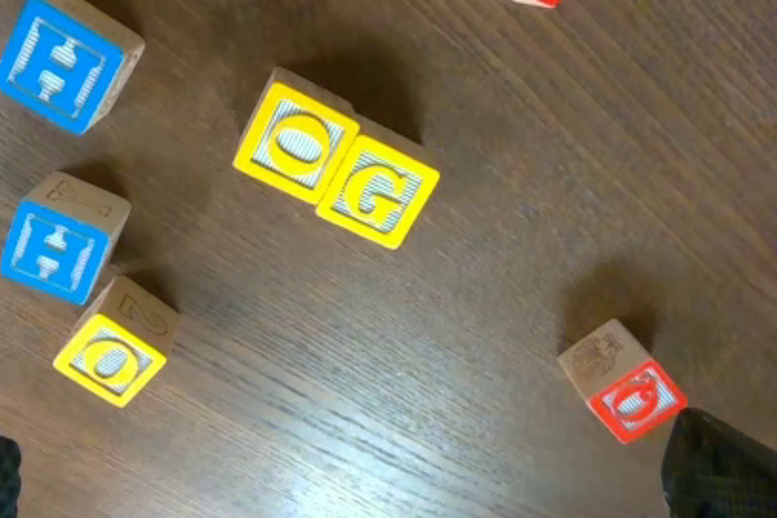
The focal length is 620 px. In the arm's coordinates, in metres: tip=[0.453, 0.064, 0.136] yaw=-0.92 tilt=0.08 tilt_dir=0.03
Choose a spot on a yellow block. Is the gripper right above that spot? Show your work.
Yellow block: pixel (298, 136)
Spot straight below the gripper: (304, 208)
Error right in the image ≈ -0.001 m
Error up in the image ≈ 0.025 m
Image right, in the arm's axes = (cos(yaw), sin(yaw)) = (cos(-0.92), sin(-0.92)) = (0.606, -0.796)
Image up, in the arm's axes = (-sin(yaw), cos(yaw)) = (0.796, 0.606)
Move = error right × image right + error up × image up = -0.001 × (0.606, -0.796) + 0.025 × (0.796, 0.606) = (0.019, 0.016) m
New position = tip + move = (0.453, 0.064) + (0.019, 0.016) = (0.472, 0.080) m
Length of the move = √(0.019² + 0.016²) = 0.025 m
Lined up (within 0.02 m)? 0.025 ≥ 0.02, so no
